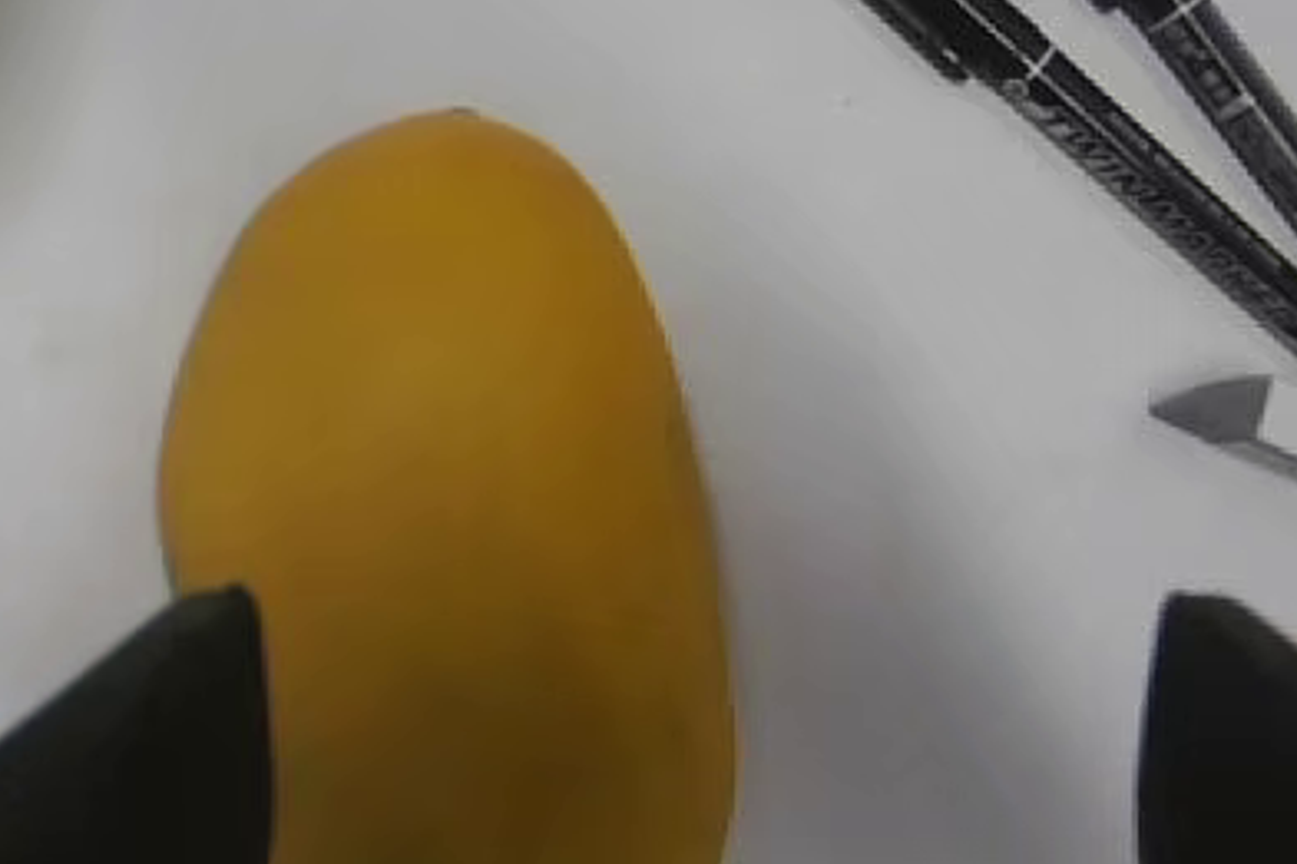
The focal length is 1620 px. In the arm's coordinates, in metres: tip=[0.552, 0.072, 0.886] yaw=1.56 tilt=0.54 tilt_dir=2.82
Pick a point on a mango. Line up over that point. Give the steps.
Mango: at (451, 600)
Where the gripper would land: (587, 667)
Error right in the picture ≈ -0.015 m
Error up in the picture ≈ 0.008 m
Picture right, in the arm's axes = (cos(yaw), sin(yaw)) = (cos(1.56), sin(1.56)) = (0.011, 1.000)
Picture up, in the arm's axes = (-sin(yaw), cos(yaw)) = (-1.000, 0.011)
Move = error right × picture right + error up × picture up = -0.015 × (0.011, 1.000) + 0.008 × (-1.000, 0.011) = (-0.008, -0.015) m
Target = tip + move = (0.552, 0.072) + (-0.008, -0.015) = (0.544, 0.057) m
Length of the move = √((-0.008)² + (-0.015)²) = 0.017 m
Lined up already (within 0.02 m)? 0.017 < 0.02, so yes
